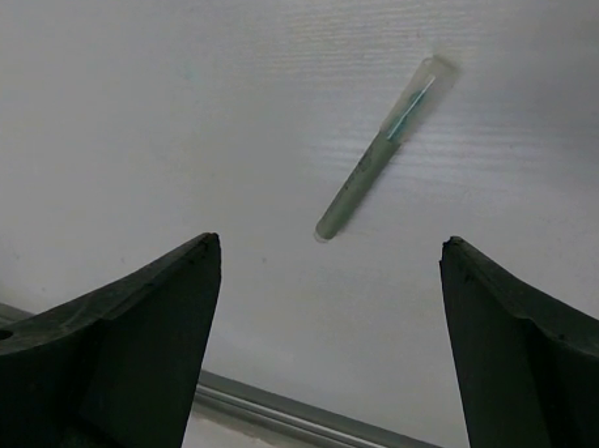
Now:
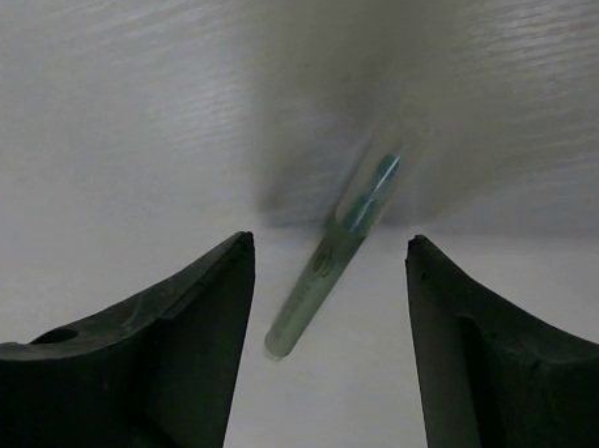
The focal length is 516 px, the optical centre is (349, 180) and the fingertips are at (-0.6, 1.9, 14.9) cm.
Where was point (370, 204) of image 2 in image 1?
[402, 122]
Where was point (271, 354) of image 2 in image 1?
[319, 237]
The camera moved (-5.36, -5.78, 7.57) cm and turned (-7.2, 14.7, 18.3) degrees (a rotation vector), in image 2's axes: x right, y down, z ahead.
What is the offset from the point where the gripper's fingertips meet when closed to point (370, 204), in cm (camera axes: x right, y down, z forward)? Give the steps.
Match in image 1: (402, 122)
Lens distortion: small
Corrected for the turn = (402, 122) rotated by (7.2, -14.7, -18.3) degrees = (238, 62)
Disparity in y = 62 - 204 = -142 px
Pixels from centre = 62 - 180 = -118 px
Depth = (focal length * move down - pixels from centre * move ahead) / disparity = (516 * (-5.78) - (-118) * 7.57) / (-142) = (-2982.48 - (-893.26)) / (-142) = -2089.22 / (-142) = 14.7 cm
Right of the camera = (x - centre x) * depth / focal length = (370 - 349) * 14.7 / 516 = 0.6 cm
Down from the camera = (y - centre y) * depth / focal length = (204 - 180) * 14.7 / 516 = 0.7 cm
Offset = (right, down, depth) - fingertips = (0.6, 0.7, 14.7) - (-0.6, 1.9, 14.9) = (1.2, -1.2, -0.2) cm
Between the fingers? maybe
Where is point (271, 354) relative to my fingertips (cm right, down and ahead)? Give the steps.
Match in image 1: (319, 237)
Lens distortion: small
Corrected for the turn = (319, 237) rotated by (7.2, -14.7, -18.3) degrees = (194, 202)
Disparity in y = 202 - 354 = -152 px
Pixels from centre = 202 - 180 = 22 px
Depth = (focal length * move down - pixels from centre * move ahead) / disparity = (516 * (-5.78) - 22 * 7.57) / (-152) = (-2982.48 - 166.54) / (-152) = -3149.02 / (-152) = 20.7 cm
Right of the camera = (x - centre x) * depth / focal length = (271 - 349) * 20.7 / 516 = -3.1 cm
Down from the camera = (y - centre y) * depth / focal length = (354 - 180) * 20.7 / 516 = 7.0 cm
Offset = (right, down, depth) - fingertips = (-3.1, 7.0, 20.7) - (-0.6, 1.9, 14.9) = (-2.5, 5.1, 5.8) cm
Between the fingers? no
